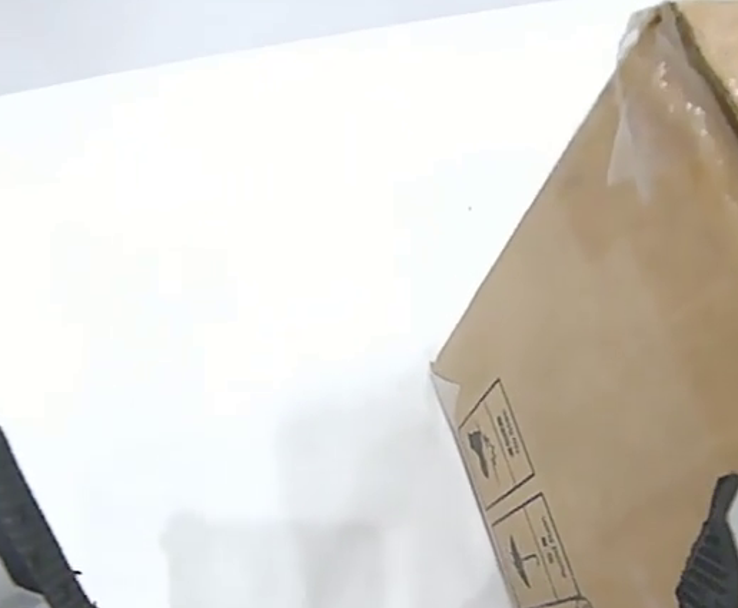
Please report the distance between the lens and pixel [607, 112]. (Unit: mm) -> It's roughly 152 mm from the lens.
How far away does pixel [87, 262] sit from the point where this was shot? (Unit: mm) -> It's roughly 270 mm from the lens.
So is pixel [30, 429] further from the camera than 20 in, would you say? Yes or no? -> No.
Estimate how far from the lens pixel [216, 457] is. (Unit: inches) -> Depth: 9.4 in.
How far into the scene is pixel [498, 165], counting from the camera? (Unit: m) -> Somewhere near 0.336 m.
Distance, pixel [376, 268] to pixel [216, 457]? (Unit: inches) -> Approximately 4.1 in.
